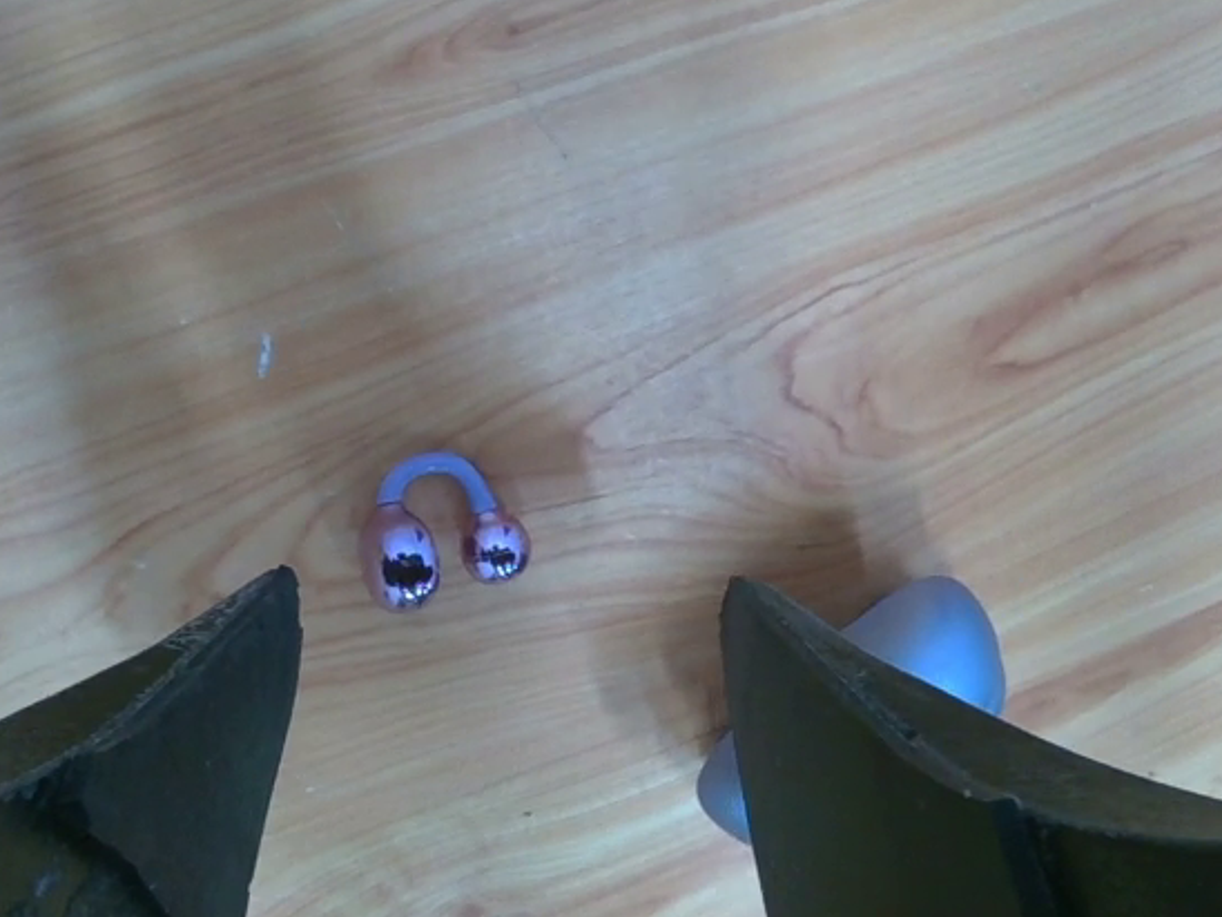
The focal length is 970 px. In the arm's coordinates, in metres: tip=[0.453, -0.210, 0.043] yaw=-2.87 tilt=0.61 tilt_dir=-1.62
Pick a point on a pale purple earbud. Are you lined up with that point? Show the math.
Pale purple earbud: pixel (393, 547)
Where the gripper would land if lowered straight down: (484, 549)
Error right in the picture ≈ -0.016 m
Error up in the picture ≈ 0.003 m
Picture right, in the arm's axes = (cos(yaw), sin(yaw)) = (cos(-2.87), sin(-2.87)) = (-0.963, -0.268)
Picture up, in the arm's axes = (-sin(yaw), cos(yaw)) = (0.268, -0.963)
Move = error right × picture right + error up × picture up = -0.016 × (-0.963, -0.268) + 0.003 × (0.268, -0.963) = (0.016, 0.001) m
New position = tip + move = (0.453, -0.210) + (0.016, 0.001) = (0.469, -0.209) m
Distance to move = √(0.016² + 0.001²) = 0.016 m
Lined up (within 0.02 m)? 0.016 < 0.02, so yes
